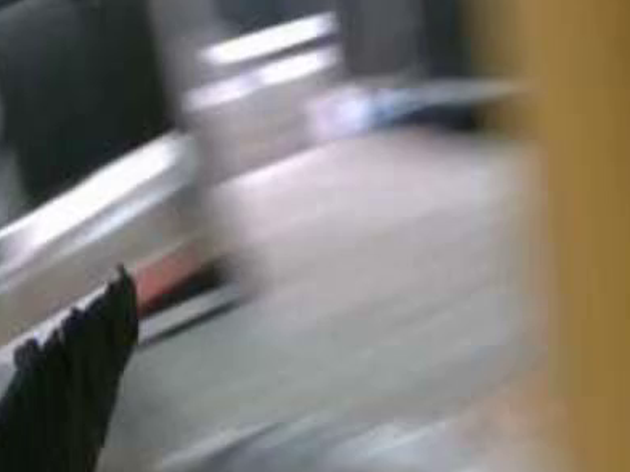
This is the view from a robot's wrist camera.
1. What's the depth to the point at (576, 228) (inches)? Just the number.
19.1
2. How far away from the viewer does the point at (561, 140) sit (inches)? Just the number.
18.7
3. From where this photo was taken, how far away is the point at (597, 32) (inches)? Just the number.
18.8
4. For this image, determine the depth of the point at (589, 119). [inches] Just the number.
18.9
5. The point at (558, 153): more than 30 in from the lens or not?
nope
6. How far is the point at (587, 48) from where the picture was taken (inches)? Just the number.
18.7
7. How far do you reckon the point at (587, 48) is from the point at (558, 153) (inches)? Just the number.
2.0
